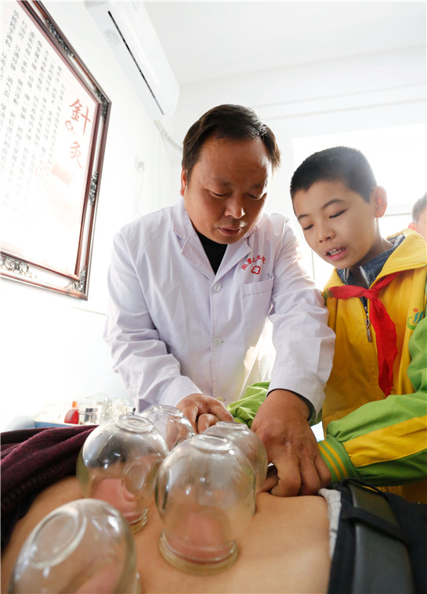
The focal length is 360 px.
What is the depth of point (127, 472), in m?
0.382
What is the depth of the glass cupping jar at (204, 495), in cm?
32.5
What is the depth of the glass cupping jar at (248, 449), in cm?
44.9
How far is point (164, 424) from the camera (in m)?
0.494
